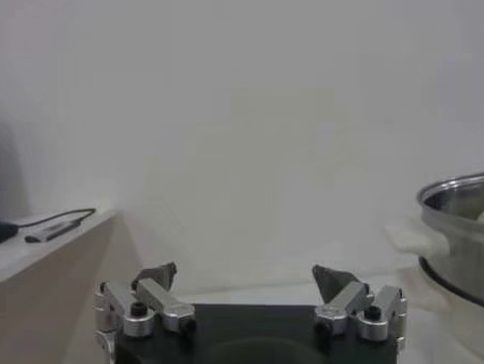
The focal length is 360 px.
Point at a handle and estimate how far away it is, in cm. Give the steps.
Location: (414, 238)
Opposite edges: (386, 231), (449, 243)
Size in pixels = √((449 - 386)² + (243 - 231)²) = 64 px
Real size ≈ 6.3 cm
Depth = focal length × real size / size in pixels = 360 × 6.3 / 64 = 35.4 cm
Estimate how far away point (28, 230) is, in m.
0.61
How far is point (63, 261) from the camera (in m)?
0.78
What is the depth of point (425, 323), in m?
0.52
